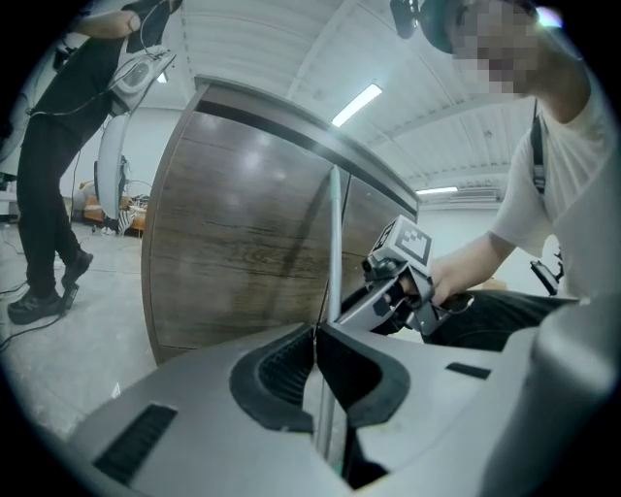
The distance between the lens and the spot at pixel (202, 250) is 21.8 cm.
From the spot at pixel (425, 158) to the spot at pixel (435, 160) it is 23.0 cm.
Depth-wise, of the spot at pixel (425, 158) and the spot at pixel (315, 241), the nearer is the spot at pixel (315, 241).
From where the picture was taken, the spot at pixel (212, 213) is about 21.8 cm away.
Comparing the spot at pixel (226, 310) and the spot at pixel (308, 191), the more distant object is the spot at pixel (308, 191).
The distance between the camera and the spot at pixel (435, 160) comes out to 237.6 cm.
